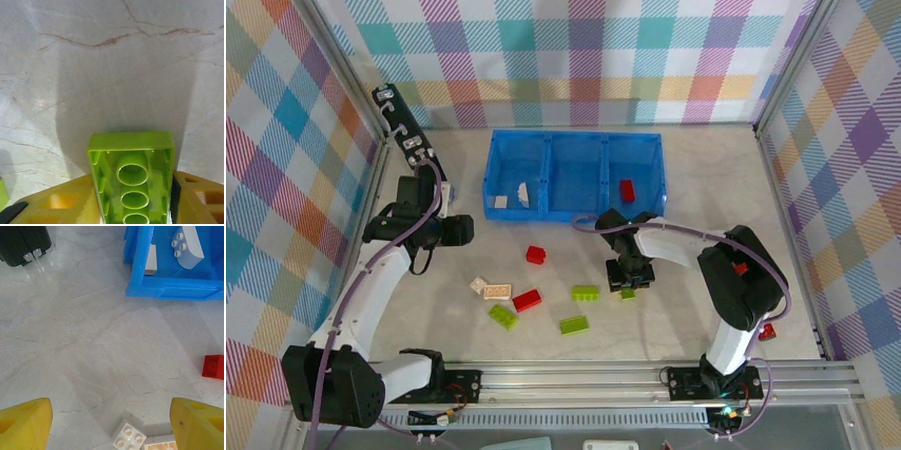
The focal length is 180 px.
(1) Specify the displacement of the fingertips to the lime green lego at (x=130, y=149), resolved along the gripper's left-right, up-down and forward-back axes.
Solution: 0.2 centimeters left, 3.1 centimeters up, 1.4 centimeters back
